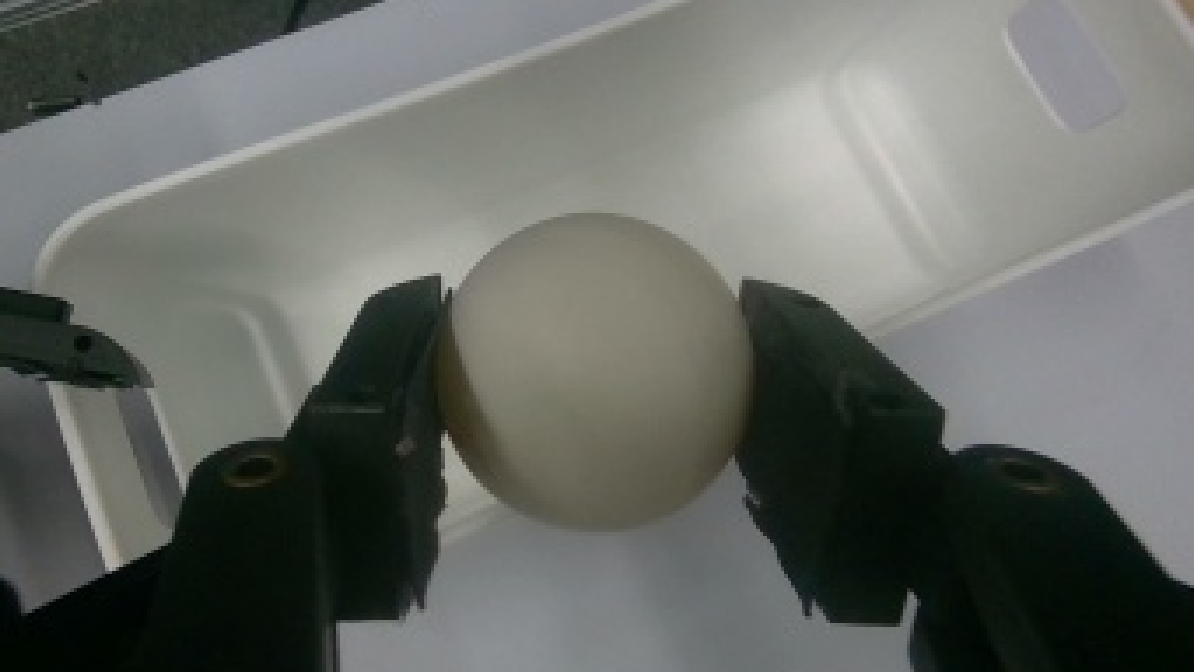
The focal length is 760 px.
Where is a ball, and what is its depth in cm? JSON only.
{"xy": [593, 344], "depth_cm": 9.1}
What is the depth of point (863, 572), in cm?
7.9
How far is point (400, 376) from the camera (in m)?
0.083
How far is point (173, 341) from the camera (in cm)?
21.6
